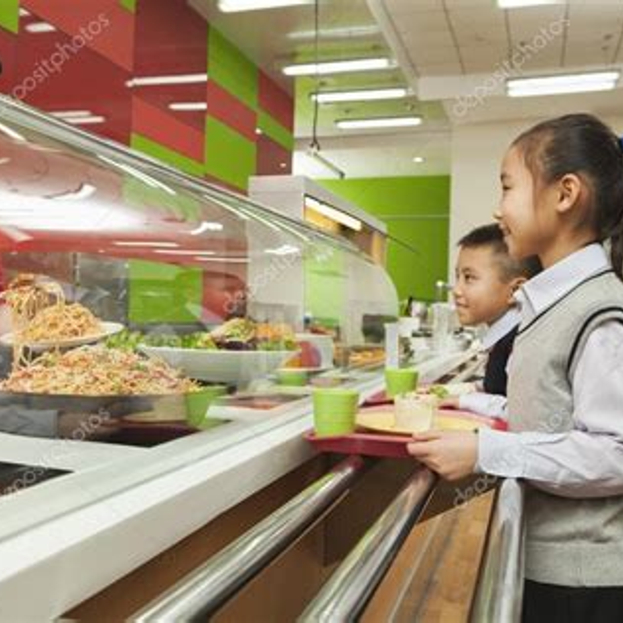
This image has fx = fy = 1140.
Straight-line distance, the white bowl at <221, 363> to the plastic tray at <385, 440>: fifty-eight centimetres.
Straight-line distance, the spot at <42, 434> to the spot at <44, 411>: four centimetres.
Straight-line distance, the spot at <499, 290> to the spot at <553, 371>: one hundred fifty-five centimetres.
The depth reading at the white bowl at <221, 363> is two hundred sixty-two centimetres.
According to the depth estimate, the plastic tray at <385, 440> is two hundred fifteen centimetres from the camera.
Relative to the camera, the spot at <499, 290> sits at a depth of three hundred sixty-eight centimetres.
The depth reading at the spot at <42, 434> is one hundred ninety-four centimetres.
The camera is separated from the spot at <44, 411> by one hundred ninety-three centimetres.
